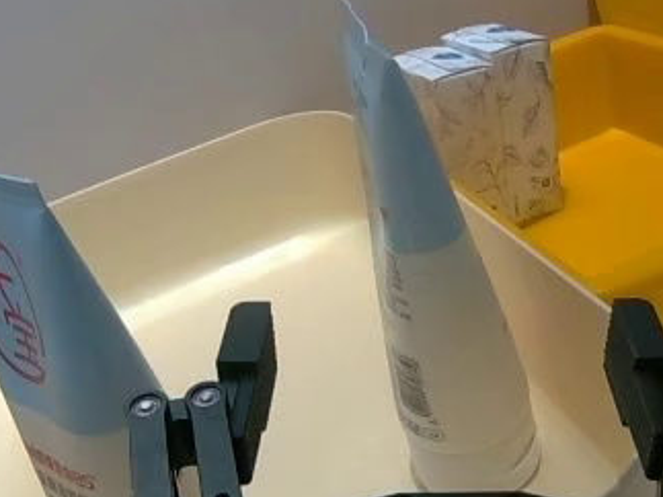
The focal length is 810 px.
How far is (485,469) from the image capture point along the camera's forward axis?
0.915ft

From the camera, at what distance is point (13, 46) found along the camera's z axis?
1.425 ft

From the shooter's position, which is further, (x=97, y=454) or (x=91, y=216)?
(x=91, y=216)

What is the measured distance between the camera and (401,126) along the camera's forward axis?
0.211m

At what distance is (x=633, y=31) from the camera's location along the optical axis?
462 millimetres

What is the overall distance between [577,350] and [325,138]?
0.246 meters

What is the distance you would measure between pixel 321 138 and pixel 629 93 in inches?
7.58

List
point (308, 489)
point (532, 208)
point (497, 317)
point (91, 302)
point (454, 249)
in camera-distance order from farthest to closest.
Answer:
1. point (532, 208)
2. point (308, 489)
3. point (497, 317)
4. point (454, 249)
5. point (91, 302)

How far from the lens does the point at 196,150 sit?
0.477 m

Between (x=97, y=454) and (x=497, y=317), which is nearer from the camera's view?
(x=97, y=454)

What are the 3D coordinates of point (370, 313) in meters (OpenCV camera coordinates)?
(0.021, 0.033, 0.425)

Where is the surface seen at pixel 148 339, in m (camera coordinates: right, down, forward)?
(-0.099, 0.049, 0.462)

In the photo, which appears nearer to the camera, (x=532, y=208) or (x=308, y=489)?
(x=308, y=489)

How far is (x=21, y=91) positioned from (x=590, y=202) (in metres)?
0.316

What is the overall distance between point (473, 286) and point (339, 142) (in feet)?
0.794

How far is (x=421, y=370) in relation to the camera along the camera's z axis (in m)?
0.259

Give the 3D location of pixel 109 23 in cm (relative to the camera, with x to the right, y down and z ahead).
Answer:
(-12.0, -12.2, 44.3)

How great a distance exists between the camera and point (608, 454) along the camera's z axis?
11.06 inches

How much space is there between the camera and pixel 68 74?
447 millimetres

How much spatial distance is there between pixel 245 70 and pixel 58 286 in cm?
30.7

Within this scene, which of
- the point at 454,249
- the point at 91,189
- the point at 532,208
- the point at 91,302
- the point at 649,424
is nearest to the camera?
the point at 649,424

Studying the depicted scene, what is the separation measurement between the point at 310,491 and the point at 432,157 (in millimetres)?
166

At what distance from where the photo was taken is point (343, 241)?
0.492 m
